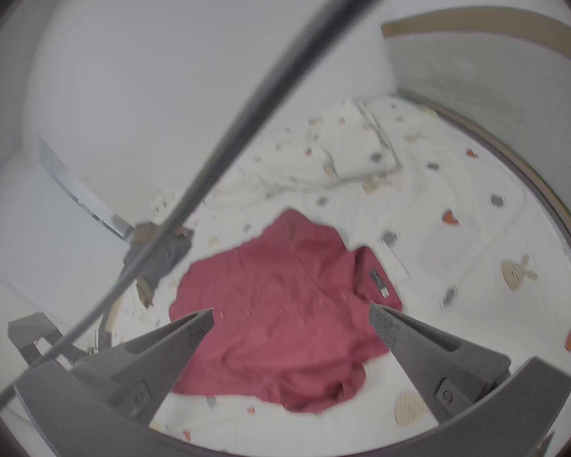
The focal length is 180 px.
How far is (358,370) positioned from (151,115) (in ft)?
5.102

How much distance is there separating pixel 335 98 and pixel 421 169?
73.7 centimetres

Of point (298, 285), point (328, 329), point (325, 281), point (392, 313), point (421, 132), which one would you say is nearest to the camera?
point (392, 313)

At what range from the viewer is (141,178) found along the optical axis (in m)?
1.244

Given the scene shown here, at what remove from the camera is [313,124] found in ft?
2.732

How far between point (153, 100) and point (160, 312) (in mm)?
1227

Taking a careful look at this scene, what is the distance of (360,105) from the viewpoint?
739 mm

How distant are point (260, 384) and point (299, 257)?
0.887 feet

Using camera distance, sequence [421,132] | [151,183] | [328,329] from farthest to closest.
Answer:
[151,183] → [421,132] → [328,329]

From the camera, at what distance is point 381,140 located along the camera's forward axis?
0.470 meters

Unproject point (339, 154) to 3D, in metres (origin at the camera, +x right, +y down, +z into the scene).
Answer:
(0.173, -0.238, 0.520)

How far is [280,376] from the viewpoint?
266mm

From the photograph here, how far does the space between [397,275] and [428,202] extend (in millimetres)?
198

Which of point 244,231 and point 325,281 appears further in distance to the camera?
point 244,231

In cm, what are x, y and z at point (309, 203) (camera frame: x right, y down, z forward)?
(7.5, -7.9, 54.1)

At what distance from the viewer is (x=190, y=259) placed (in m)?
0.705

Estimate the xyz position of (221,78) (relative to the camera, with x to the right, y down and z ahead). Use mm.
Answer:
(-364, -835, 754)

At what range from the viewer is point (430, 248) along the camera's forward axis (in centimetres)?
27.9

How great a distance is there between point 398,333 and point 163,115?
1423 mm

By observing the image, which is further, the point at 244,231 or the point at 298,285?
the point at 244,231

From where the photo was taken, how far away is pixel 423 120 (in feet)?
1.673

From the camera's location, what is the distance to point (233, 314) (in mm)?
413
